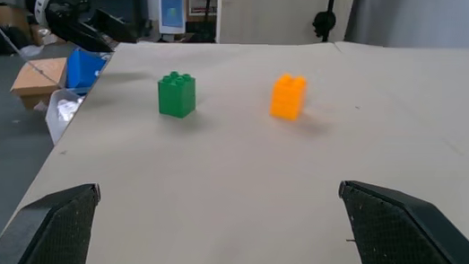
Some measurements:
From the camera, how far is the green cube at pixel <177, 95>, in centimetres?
38.1 centimetres
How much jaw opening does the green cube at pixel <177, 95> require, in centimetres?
4.3 centimetres
